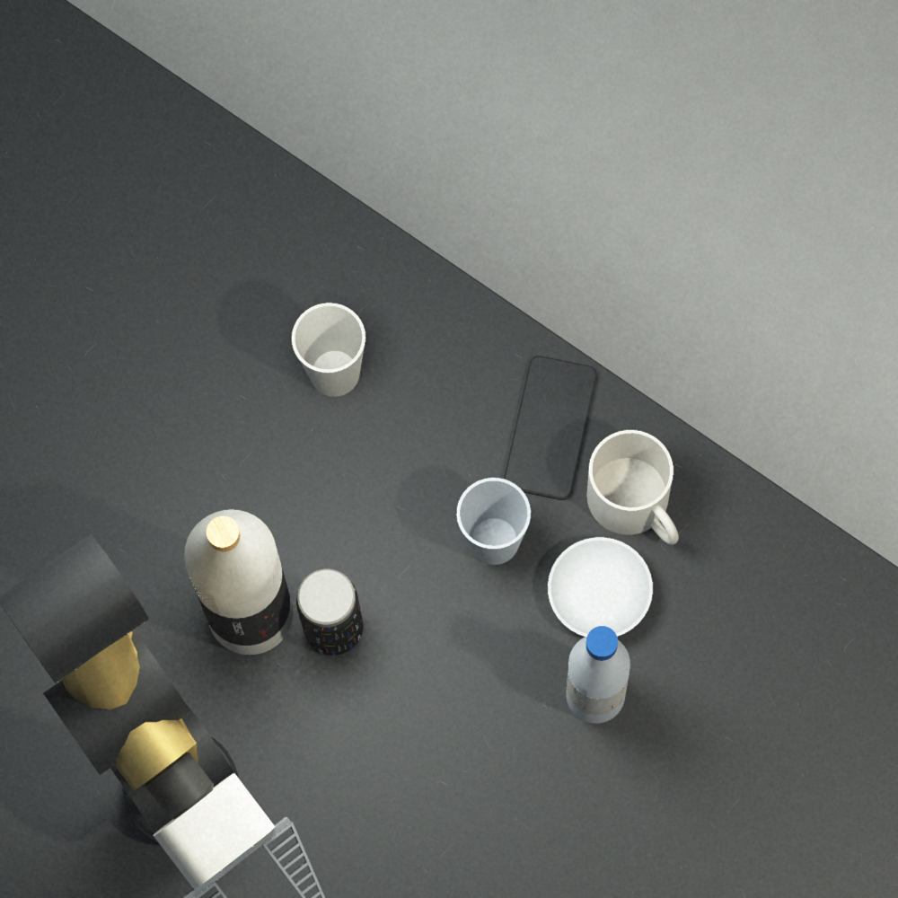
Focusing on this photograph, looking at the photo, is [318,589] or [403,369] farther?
[403,369]

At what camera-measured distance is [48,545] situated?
10.226 feet

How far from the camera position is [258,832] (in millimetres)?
2599

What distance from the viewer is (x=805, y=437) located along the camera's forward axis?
3.845m

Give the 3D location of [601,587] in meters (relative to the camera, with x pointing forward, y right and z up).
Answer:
(3.088, 0.156, -0.143)

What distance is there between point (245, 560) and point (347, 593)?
165 millimetres

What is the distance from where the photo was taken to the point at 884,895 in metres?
2.992

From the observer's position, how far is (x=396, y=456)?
123.54 inches

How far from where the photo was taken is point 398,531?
10.217 feet

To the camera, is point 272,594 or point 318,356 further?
point 318,356

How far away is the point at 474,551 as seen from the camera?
3066mm

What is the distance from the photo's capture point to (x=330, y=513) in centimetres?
312.1

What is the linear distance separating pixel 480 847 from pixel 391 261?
0.635 m

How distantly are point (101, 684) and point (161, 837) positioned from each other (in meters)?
0.148

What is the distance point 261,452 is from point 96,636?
26.00 inches

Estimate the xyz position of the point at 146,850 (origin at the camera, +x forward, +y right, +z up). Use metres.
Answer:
(3.021, -0.304, -0.404)

